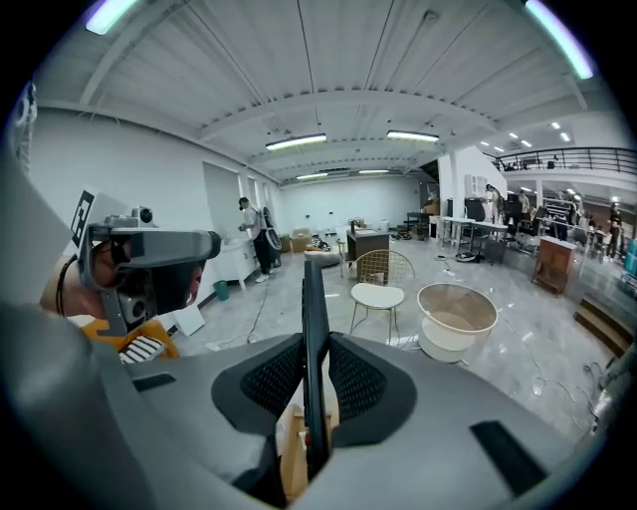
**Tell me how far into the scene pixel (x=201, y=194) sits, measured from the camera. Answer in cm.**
Close to 212 cm.

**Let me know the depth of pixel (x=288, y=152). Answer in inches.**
Maybe 133 in.

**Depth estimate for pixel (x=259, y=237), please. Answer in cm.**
It's 275 cm away.

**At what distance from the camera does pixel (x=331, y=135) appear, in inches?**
It's 116 in away.

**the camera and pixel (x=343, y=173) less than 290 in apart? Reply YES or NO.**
YES

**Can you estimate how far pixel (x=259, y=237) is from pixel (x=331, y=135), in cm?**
Roughly 286 cm.

